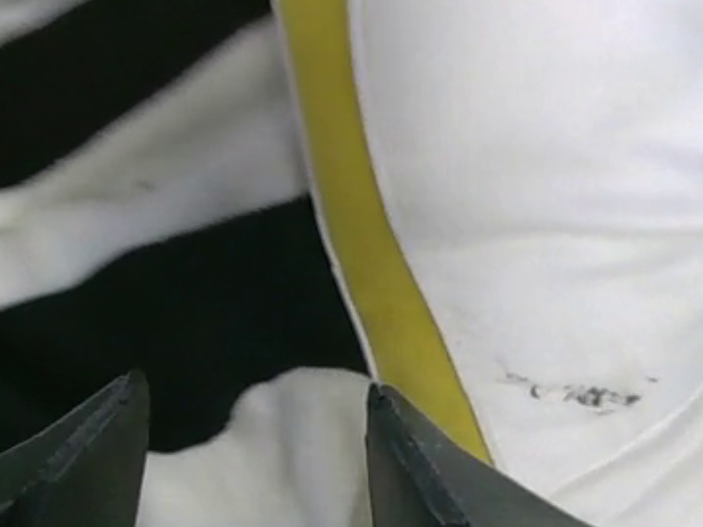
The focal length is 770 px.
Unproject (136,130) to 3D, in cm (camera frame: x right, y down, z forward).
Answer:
(-6.5, -4.0, 22.9)

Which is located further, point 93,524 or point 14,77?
point 14,77

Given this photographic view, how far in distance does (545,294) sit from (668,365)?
0.165 feet

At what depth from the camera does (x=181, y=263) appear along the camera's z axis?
22.2 cm

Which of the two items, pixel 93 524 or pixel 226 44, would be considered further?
pixel 226 44

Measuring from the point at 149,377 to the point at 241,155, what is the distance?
0.070 meters

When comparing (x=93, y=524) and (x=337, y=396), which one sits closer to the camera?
(x=93, y=524)

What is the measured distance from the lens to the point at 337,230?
0.218 meters

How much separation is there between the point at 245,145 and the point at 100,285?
5.9 centimetres

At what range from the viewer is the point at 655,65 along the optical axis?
22.9 cm

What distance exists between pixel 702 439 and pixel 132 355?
18.2 cm

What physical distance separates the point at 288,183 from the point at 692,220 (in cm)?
12.1

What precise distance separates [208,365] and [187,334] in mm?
11

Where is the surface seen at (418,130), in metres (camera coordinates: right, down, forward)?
(0.018, -0.036, 0.215)

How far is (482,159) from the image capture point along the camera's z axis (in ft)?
0.718

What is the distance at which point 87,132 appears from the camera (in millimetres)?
226

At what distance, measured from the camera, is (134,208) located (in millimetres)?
221

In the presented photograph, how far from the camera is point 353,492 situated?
222mm

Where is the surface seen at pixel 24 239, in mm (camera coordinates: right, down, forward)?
(-94, -7, 213)

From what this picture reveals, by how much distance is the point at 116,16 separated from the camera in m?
0.230

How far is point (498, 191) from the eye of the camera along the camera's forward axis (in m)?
0.221
